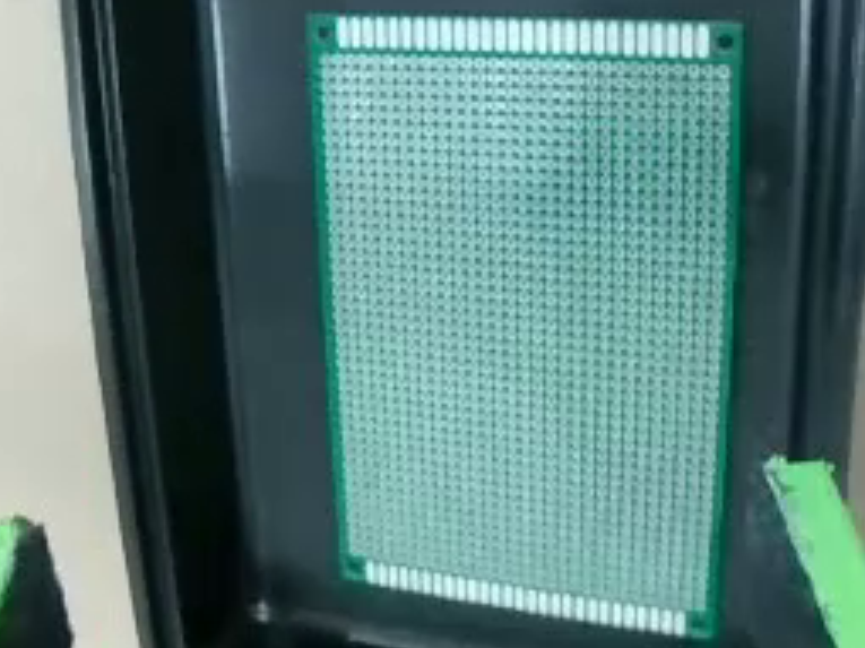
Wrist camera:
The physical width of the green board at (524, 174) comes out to 8cm.
